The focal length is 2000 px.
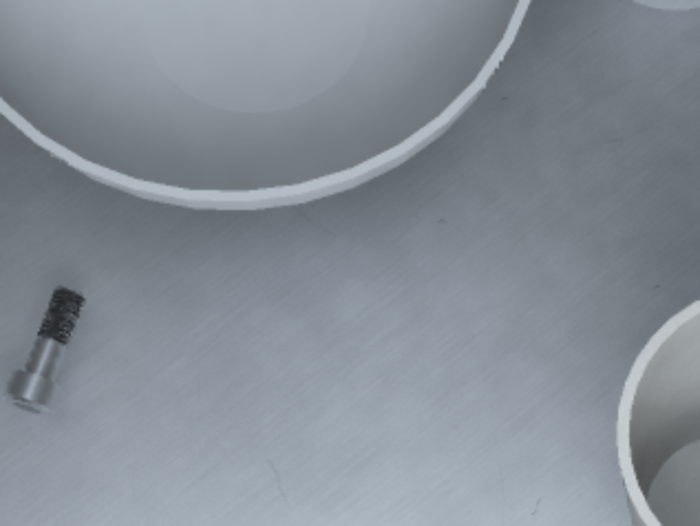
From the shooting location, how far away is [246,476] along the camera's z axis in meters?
0.593

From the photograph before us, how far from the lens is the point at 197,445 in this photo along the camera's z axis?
0.597m

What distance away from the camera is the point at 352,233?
61.7 cm

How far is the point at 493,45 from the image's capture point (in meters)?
0.587

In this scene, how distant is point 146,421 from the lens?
0.600m

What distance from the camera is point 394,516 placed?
58.7 centimetres
